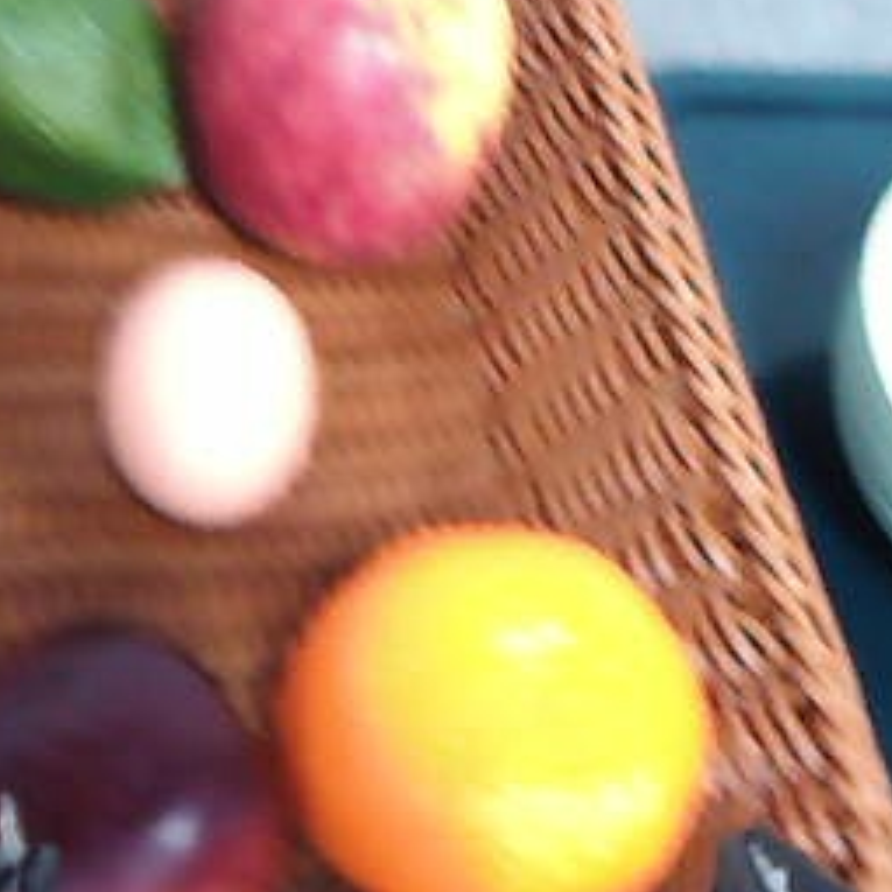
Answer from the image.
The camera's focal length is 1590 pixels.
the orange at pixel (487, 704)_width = 7.6 cm
